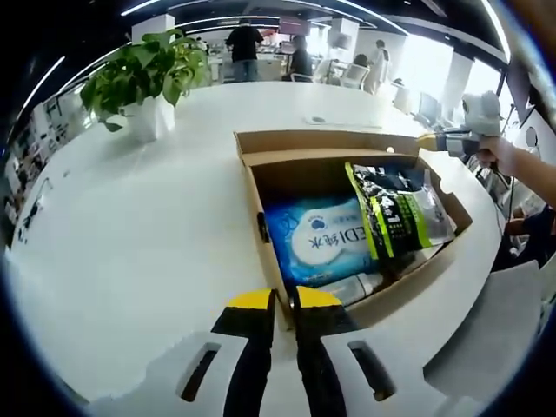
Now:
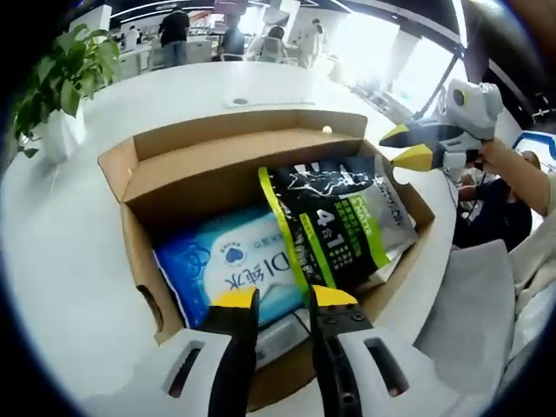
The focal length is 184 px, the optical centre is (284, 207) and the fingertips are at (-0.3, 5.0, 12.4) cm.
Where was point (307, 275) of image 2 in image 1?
[374, 237]
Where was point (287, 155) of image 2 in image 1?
[363, 158]
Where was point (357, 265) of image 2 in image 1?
[407, 240]
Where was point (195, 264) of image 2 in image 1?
[285, 228]
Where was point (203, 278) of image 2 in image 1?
[291, 237]
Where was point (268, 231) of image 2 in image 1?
[344, 212]
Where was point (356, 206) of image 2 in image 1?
[409, 200]
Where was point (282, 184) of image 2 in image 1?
[359, 176]
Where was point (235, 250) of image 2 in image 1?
[319, 221]
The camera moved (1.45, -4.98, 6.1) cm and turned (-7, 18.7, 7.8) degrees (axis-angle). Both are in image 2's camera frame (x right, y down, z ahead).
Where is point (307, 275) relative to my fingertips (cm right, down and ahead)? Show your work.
Match in image 1: (374, 237)
Lens distortion: small
Corrected for the turn = (374, 237) rotated by (7, -18.7, -7.8) degrees = (309, 205)
Disparity in y = 205 - 275 = -70 px
Pixels from centre = 205 - 207 = -2 px
Depth = (focal length × move down - pixels from centre × move ahead) / disparity = (184 × (-4.98) - (-2) × 6.1) / (-70) = (-916.32 - (-12.2)) / (-70) = -904.12 / (-70) = 12.9 cm
Right of the camera ≈ 1.7 cm
Down from the camera ≈ 5.0 cm
From the fingertips = (right, down, depth) - fingertips = (1.7, 5.0, 12.9) - (-0.3, 5.0, 12.4) = (2.0, 0.0, 0.5) cm
Between the fingers? yes
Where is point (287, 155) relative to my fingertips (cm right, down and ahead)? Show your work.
Match in image 1: (363, 158)
Lens distortion: too large to triangulate
Estimated depth ≈ 17.0 cm
Right of the camera = (x - centre x) × depth / focal length = (287 - 284) × 17.0 / 184 = 0.3 cm
Down from the camera = (y - centre y) × depth / focal length = (155 - 207) × 17.0 / 184 = -4.8 cm
From the fingertips = (right, down, depth) - fingertips = (0.3, -4.8, 17.0) - (-0.3, 5.0, 12.4) = (0.6, -9.8, 4.6) cm
Between the fingers? no
